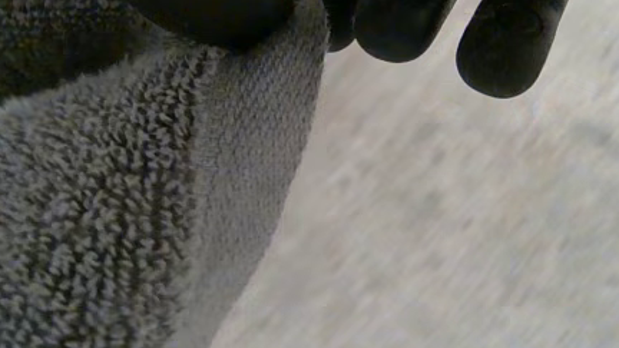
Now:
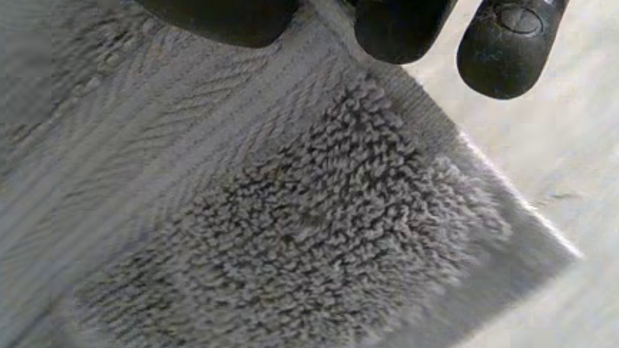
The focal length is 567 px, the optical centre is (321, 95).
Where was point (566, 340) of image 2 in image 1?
out of view
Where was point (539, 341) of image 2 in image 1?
out of view
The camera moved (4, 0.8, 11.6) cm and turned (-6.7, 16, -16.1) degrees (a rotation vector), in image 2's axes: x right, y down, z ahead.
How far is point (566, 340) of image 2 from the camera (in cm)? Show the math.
Match in image 1: out of view, so can't triangulate
Depth by eye ~ 54.0 cm
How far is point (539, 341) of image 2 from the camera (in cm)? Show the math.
Match in image 1: out of view, so can't triangulate
Depth by eye ~ 53.3 cm
